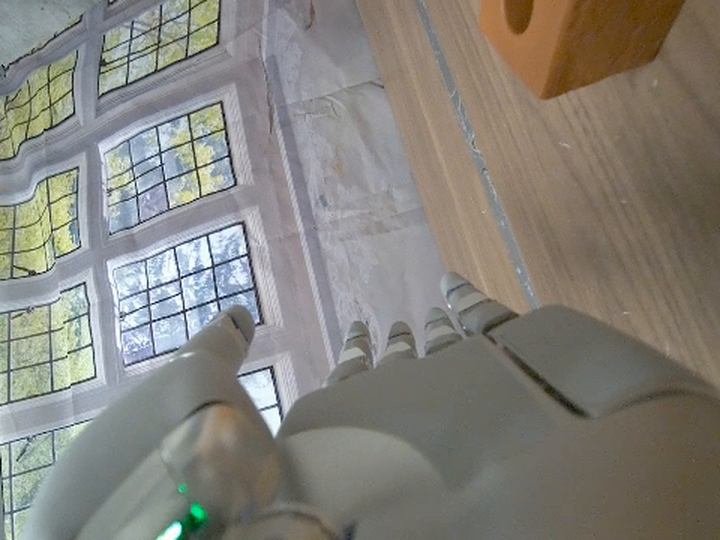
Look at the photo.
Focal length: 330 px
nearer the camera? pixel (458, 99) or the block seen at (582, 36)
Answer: Going with the block seen at (582, 36).
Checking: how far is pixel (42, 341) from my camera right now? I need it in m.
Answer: Estimated at 0.623 m.
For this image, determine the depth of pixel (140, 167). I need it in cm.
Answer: Depth: 62.6 cm.
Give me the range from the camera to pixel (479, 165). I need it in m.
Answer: About 0.293 m.
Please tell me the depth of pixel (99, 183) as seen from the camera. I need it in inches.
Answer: 25.1 in.
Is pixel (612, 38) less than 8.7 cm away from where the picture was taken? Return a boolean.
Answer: False
